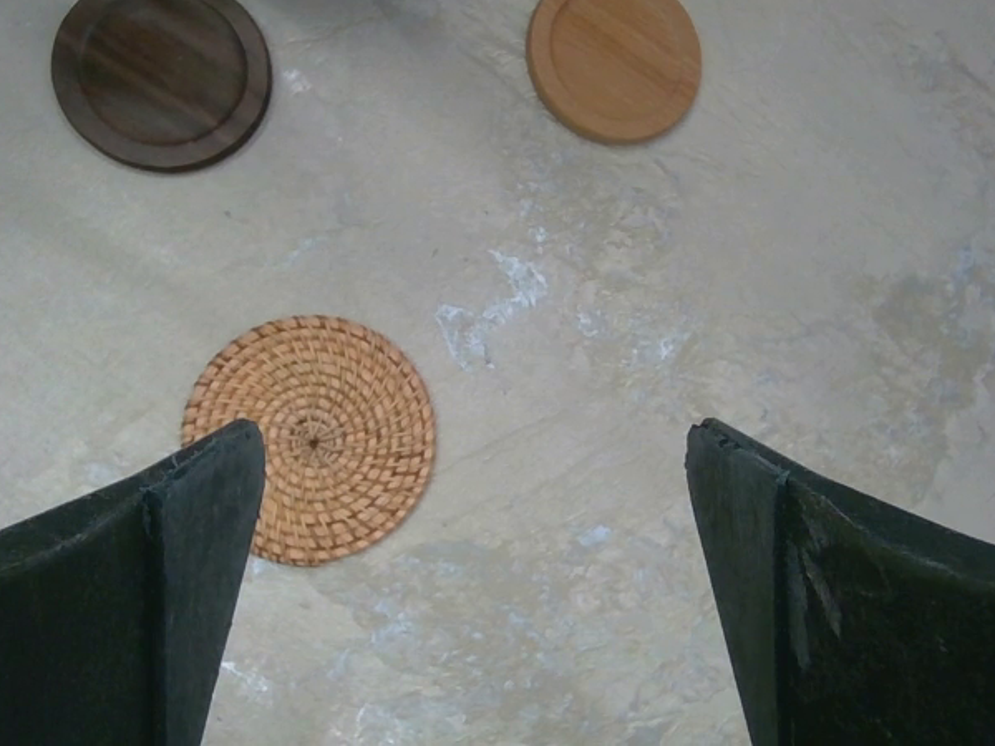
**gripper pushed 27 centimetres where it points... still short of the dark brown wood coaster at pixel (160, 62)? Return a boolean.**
False

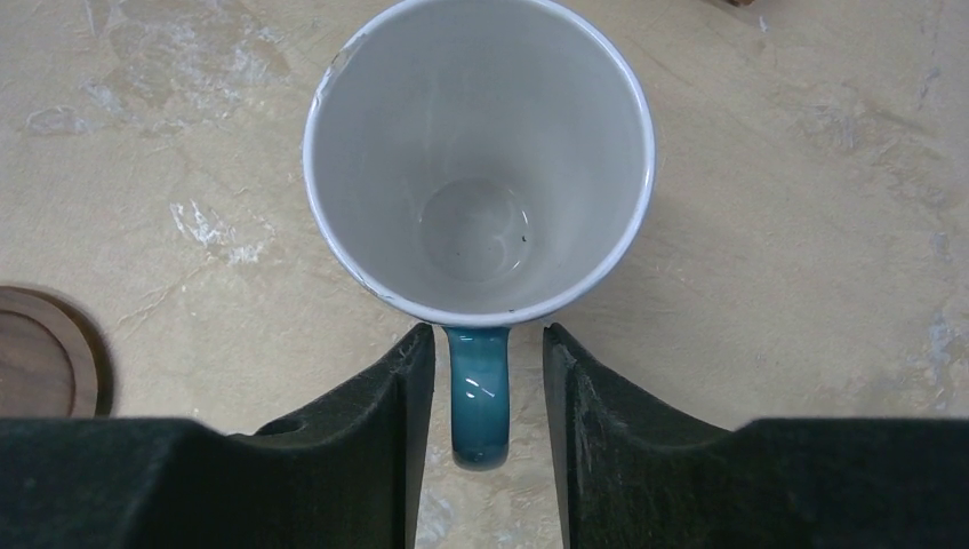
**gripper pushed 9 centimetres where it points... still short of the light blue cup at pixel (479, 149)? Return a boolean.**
False

